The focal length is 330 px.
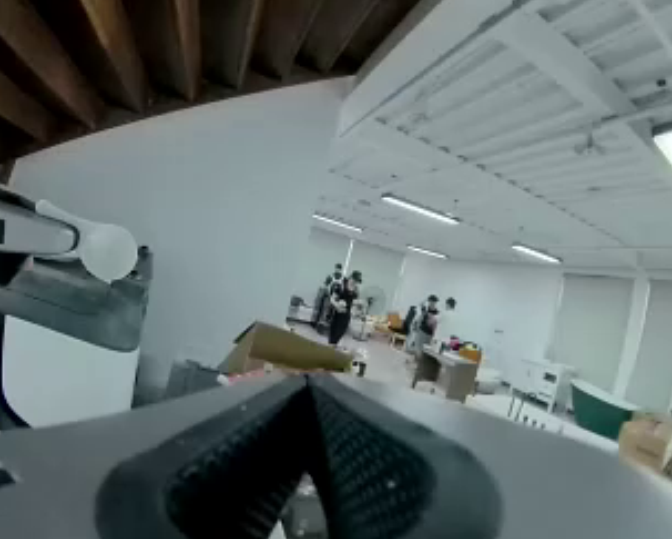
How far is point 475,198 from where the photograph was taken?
400.4cm

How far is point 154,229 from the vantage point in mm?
1661

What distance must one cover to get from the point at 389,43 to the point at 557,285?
5524 millimetres

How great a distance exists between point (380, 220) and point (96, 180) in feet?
14.855

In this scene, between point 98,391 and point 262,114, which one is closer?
point 98,391

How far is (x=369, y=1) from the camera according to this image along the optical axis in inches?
45.46

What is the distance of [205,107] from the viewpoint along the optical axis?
164.4 cm

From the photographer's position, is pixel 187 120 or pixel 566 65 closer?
pixel 566 65

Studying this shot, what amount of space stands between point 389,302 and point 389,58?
5.282 m

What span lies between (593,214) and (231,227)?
396.4 centimetres

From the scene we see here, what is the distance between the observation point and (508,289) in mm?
5934

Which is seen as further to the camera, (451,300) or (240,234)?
(451,300)

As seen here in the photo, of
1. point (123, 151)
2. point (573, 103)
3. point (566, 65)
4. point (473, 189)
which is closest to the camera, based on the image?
point (566, 65)

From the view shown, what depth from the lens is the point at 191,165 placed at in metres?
1.682

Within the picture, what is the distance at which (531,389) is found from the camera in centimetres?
546.8

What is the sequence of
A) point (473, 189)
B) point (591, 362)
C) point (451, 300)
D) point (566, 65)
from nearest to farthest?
point (566, 65), point (473, 189), point (591, 362), point (451, 300)

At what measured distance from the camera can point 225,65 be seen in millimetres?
1418

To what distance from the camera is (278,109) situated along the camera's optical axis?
1821 mm

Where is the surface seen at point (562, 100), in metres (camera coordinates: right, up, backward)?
(1.464, 1.003, -1.748)

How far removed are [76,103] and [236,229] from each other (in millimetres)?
1065

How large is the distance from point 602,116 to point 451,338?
205.61 inches

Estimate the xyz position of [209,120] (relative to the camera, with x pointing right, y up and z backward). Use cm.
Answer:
(-71.0, 82.3, -166.9)

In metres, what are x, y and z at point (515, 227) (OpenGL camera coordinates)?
(2.667, 0.555, -4.674)
